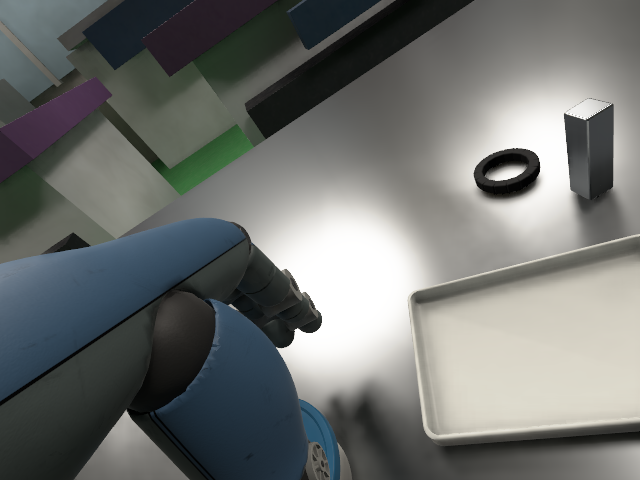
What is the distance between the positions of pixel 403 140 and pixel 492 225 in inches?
10.02

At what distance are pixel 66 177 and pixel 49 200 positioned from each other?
0.185m

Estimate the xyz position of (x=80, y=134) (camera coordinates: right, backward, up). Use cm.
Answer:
(-164.5, -240.6, 72.5)

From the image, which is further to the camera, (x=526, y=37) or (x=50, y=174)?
(x=50, y=174)

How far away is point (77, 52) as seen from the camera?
3.773m

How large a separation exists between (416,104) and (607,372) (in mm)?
519

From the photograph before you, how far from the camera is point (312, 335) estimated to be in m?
0.380

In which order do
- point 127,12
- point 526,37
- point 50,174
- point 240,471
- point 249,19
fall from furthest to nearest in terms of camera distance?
point 127,12 → point 50,174 → point 249,19 → point 526,37 → point 240,471

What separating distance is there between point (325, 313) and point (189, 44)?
1692 millimetres

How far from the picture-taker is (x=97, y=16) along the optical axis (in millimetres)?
3462

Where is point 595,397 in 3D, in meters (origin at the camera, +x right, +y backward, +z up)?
(0.176, -0.224, -0.101)

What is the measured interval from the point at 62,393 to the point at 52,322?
15 millimetres

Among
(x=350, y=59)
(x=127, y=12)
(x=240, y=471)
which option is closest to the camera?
(x=240, y=471)

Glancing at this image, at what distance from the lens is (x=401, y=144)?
560 mm

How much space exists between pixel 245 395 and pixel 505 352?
0.760ft

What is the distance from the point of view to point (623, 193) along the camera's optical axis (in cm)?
31.4

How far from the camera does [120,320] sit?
8.9 centimetres

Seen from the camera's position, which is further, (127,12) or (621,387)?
(127,12)

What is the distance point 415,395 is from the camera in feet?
0.929

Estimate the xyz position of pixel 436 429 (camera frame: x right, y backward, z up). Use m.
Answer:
(0.085, -0.255, -0.138)

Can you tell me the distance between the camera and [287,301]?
0.825ft

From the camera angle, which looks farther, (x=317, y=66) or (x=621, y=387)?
(x=317, y=66)

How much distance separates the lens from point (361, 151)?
610 mm
